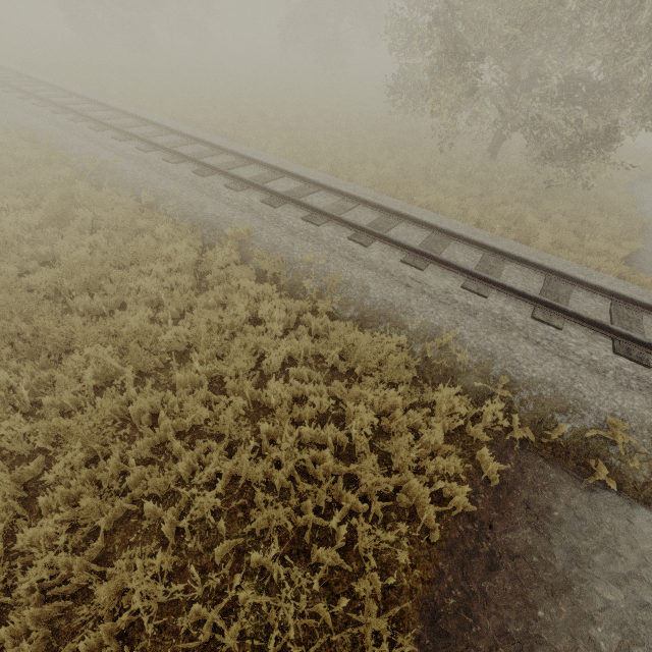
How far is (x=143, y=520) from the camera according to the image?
12.2 ft

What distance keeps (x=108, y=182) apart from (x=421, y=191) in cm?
995

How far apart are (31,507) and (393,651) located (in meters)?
4.12

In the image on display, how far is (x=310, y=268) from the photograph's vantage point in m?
7.00

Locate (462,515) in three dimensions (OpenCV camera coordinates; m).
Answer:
(1.73, 2.42, 4.14)

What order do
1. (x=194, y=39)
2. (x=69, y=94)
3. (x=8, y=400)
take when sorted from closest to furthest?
(x=8, y=400) → (x=69, y=94) → (x=194, y=39)

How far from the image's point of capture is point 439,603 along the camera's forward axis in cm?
348

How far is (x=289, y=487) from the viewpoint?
4.12 meters

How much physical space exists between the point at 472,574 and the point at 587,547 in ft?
5.42

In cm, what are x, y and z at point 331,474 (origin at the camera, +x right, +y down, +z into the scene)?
(7, 197, 434)

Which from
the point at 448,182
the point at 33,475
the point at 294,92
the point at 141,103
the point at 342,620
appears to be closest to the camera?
the point at 342,620

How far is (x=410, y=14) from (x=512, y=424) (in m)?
18.3

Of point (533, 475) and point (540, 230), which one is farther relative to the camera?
point (540, 230)

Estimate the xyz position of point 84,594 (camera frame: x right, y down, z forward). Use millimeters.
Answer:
(-2377, 2638, 3203)

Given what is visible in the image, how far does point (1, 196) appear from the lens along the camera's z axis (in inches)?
301

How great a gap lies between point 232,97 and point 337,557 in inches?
969

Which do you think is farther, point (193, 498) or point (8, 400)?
point (8, 400)

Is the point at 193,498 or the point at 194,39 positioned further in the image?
the point at 194,39

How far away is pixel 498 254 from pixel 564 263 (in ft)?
6.97

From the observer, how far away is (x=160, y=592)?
305 cm

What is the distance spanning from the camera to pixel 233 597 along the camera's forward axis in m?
3.31
